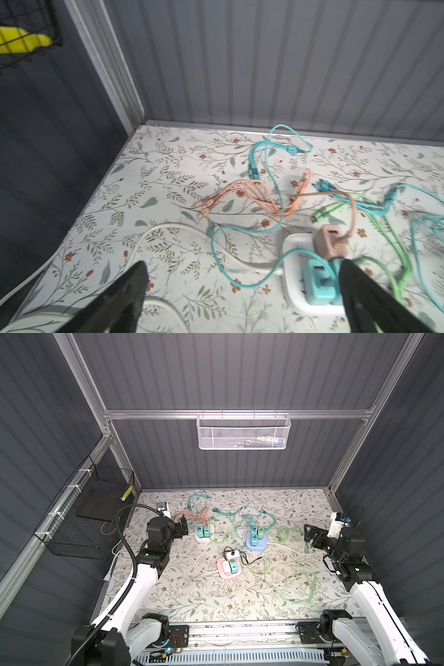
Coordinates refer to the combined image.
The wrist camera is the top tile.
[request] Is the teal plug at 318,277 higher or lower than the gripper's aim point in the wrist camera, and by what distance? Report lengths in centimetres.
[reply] down: 12.8 cm
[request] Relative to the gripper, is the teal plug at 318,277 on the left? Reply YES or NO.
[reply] NO
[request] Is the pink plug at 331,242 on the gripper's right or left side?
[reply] right
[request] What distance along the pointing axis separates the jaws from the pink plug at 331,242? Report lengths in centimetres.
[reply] 11.9 cm
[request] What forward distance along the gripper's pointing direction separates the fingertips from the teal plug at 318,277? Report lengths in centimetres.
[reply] 8.3 cm
